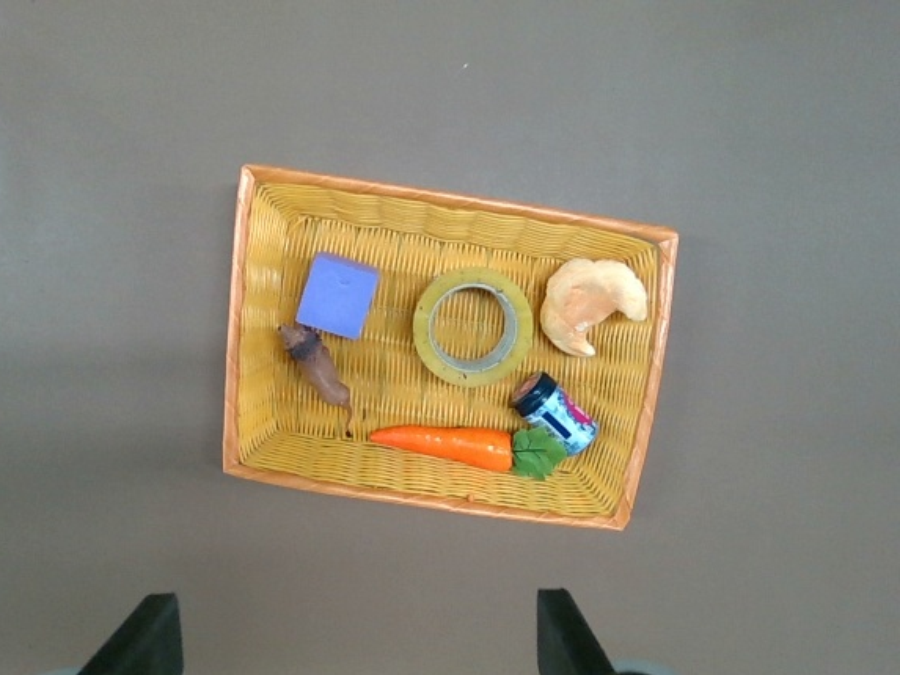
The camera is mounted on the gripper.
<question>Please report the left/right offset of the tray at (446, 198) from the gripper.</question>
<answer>Close to 5.4 cm right.</answer>
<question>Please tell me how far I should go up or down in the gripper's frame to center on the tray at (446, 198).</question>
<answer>Move 17.3 cm up.</answer>
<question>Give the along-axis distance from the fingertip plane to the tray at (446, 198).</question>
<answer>38.3 cm in the pointing direction.</answer>
